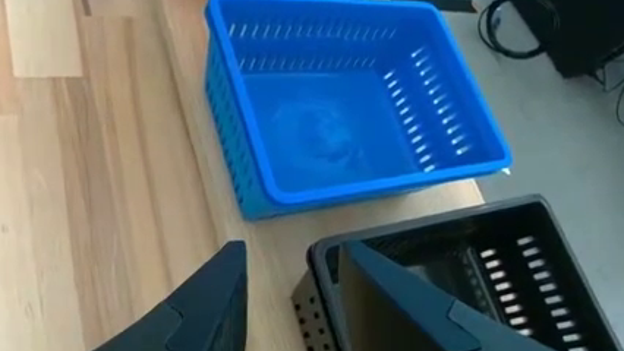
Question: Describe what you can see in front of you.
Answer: An empty-looking blue plastic basket sits near the edge of a wooden surface, with a black slotted basket beside it. Dark gripper fingers reach in from the bottom of the view. A grey surface with a black cable and a dark object is at the upper right.

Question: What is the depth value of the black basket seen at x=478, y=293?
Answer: 0.299 m

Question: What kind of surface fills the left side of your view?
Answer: It is a light wooden surface with visible planks and grain.

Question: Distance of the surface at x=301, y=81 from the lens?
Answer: 0.302 m

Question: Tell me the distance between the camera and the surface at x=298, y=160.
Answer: 0.282 m

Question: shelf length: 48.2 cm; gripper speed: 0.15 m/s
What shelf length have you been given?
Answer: 48.2 cm

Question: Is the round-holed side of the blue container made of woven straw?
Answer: No, it looks like plastic.

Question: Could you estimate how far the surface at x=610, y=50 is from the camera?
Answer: 2.047 m

